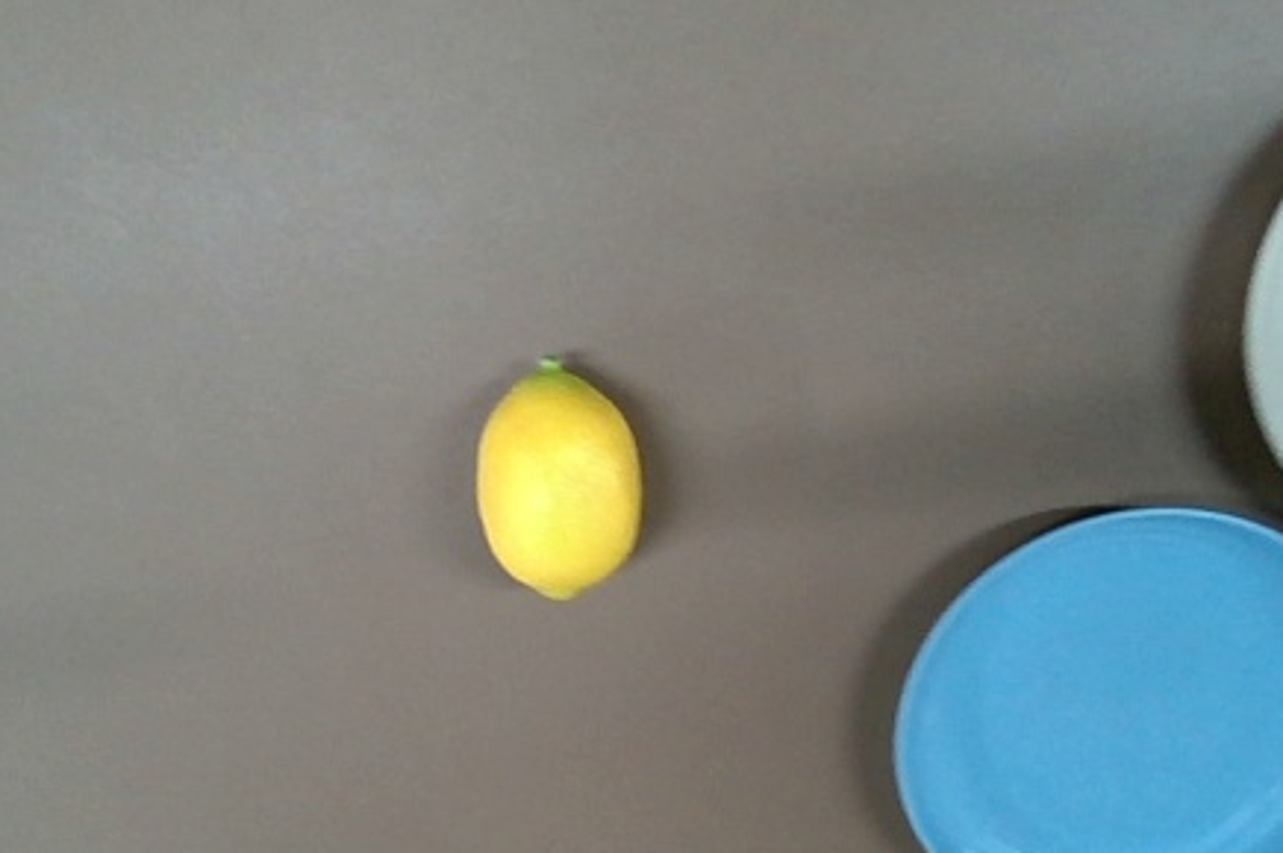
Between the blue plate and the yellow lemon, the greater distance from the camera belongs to the blue plate.
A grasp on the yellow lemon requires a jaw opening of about 6 centimetres.
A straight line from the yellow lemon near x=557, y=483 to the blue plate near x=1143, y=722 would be 28 centimetres long.
